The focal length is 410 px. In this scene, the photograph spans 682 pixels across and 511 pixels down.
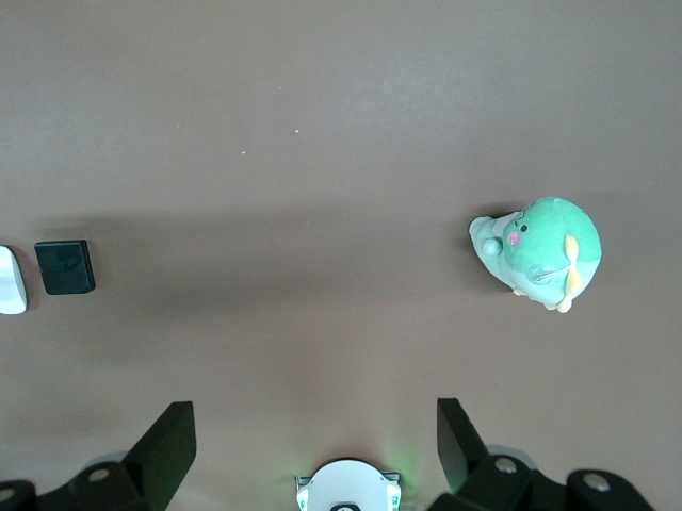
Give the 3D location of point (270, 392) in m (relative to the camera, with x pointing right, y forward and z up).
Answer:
(-0.124, 0.697, -0.229)

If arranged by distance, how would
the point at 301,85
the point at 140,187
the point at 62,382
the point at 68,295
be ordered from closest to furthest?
1. the point at 301,85
2. the point at 140,187
3. the point at 68,295
4. the point at 62,382

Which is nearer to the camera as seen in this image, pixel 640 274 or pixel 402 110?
pixel 402 110

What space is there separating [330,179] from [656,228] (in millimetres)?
493

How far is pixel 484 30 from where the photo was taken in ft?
1.788

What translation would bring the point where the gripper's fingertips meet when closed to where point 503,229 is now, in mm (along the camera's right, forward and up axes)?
(211, 352, 95)

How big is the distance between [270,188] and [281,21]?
224 millimetres

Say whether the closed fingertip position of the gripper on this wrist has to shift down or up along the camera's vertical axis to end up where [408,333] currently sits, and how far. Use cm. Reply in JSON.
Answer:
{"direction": "down", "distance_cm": 6.4}

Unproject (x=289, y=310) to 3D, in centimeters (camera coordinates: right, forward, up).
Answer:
(-8.6, 65.6, -8.4)

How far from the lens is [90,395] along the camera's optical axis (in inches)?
27.76

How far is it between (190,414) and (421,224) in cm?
51.0

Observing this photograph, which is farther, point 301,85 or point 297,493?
point 297,493

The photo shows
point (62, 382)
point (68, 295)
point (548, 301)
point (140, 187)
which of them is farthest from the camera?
point (62, 382)

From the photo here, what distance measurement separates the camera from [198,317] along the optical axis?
26.10 inches

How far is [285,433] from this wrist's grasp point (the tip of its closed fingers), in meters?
0.616

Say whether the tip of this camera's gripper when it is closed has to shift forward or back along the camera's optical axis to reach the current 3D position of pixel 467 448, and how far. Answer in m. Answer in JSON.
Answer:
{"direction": "back", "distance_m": 0.047}

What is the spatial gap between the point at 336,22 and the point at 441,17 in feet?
0.459

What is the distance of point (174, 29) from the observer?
1.808 ft

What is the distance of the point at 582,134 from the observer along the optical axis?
57.8 centimetres

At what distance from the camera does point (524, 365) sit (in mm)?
677

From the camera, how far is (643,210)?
23.81 inches

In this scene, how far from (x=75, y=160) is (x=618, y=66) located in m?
0.777

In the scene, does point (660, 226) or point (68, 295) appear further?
point (68, 295)

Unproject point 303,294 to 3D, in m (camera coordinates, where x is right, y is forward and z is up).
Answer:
(-0.063, 0.649, -0.058)

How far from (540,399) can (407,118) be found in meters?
0.513

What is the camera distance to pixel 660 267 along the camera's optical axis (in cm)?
62.7

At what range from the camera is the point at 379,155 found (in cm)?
59.1
